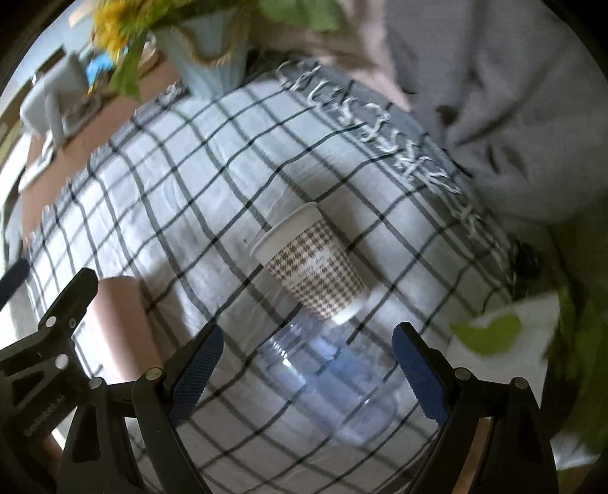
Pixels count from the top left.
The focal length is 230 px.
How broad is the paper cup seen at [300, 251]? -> Around 0.054 m.
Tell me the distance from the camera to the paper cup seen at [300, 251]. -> Around 0.174 m.
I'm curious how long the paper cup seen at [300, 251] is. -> Around 0.093 m.
